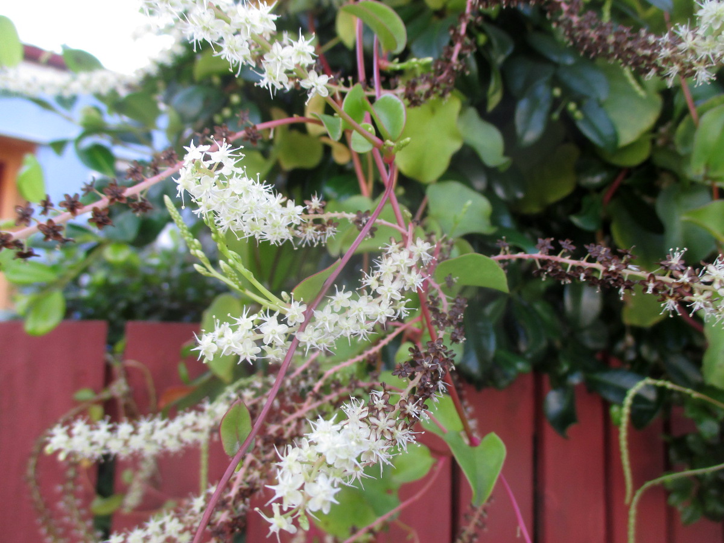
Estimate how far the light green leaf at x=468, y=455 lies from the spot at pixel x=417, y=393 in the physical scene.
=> 0.079 m
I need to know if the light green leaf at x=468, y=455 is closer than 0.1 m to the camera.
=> no
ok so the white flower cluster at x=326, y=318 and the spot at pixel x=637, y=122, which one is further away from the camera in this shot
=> the spot at pixel x=637, y=122
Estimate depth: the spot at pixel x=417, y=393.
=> 0.210 m
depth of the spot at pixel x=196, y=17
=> 0.218 m
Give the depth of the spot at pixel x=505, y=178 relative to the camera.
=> 0.388 m
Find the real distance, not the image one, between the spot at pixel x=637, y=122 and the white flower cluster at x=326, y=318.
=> 0.277 m
